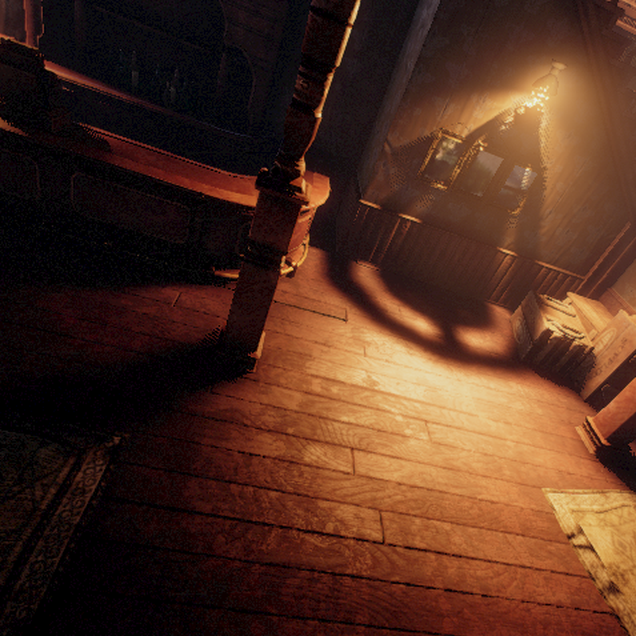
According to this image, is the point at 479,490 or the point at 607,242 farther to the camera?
the point at 607,242

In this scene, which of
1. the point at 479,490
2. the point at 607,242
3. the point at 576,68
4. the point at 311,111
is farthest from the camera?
the point at 607,242

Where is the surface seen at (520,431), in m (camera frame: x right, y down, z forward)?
(2.11, 1.18, 4.31)

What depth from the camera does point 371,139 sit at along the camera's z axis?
20.4 feet

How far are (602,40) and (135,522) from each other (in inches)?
246

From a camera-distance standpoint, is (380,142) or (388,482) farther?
(380,142)

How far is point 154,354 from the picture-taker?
11.9ft

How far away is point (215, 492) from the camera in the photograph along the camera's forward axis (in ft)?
9.25

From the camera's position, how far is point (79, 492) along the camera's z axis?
2557 millimetres

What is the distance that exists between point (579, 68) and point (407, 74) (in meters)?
1.93

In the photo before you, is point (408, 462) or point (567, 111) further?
point (567, 111)

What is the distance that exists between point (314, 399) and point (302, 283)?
1.88m

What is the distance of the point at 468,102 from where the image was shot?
501 cm

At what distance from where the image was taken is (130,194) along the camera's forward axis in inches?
163

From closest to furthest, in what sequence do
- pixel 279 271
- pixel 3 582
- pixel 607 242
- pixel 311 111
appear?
1. pixel 3 582
2. pixel 311 111
3. pixel 279 271
4. pixel 607 242

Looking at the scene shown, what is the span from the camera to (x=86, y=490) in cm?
258

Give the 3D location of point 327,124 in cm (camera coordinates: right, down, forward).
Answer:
(15, -287, 640)

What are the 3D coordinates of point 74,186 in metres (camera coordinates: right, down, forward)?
(-2.27, -1.23, 4.12)

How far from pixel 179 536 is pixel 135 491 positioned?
0.40 m

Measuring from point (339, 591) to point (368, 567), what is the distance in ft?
0.86

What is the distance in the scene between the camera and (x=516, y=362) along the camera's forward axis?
17.7 feet

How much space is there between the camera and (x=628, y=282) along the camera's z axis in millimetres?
6047

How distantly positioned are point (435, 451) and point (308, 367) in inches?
54.3
